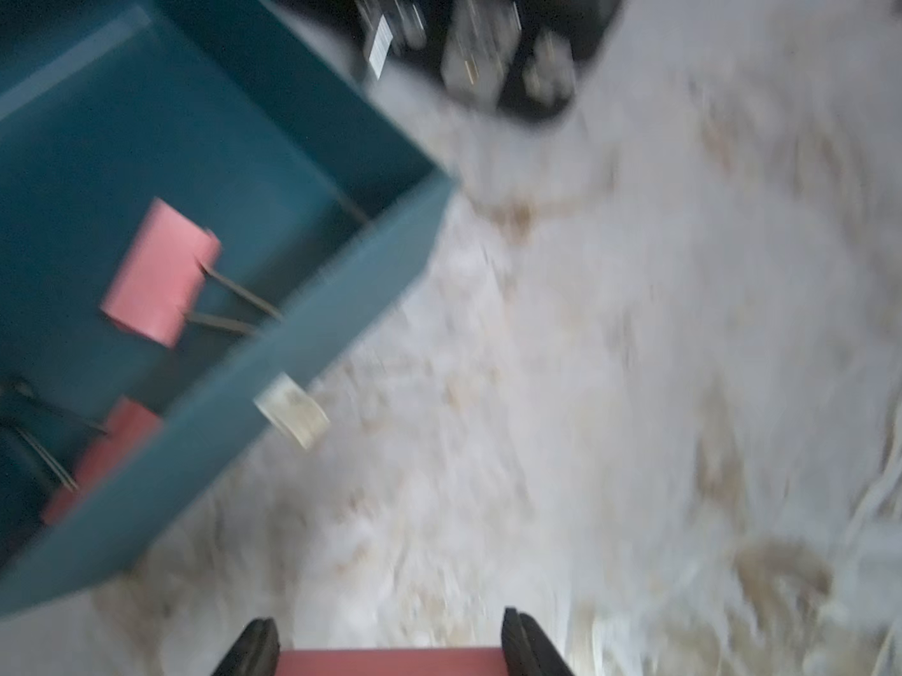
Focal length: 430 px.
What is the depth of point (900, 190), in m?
0.235
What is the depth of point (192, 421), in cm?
11.9
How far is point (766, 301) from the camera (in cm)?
21.3
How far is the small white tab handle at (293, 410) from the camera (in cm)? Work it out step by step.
Real size ≈ 1.5 cm
Endpoints: (276, 428), (309, 396)
Size in pixels = √((309 − 276)² + (428 − 396)²) = 46 px
Distance from the camera = focal length × real size / size in pixels = 430 × 1.5 / 46 = 14.0 cm
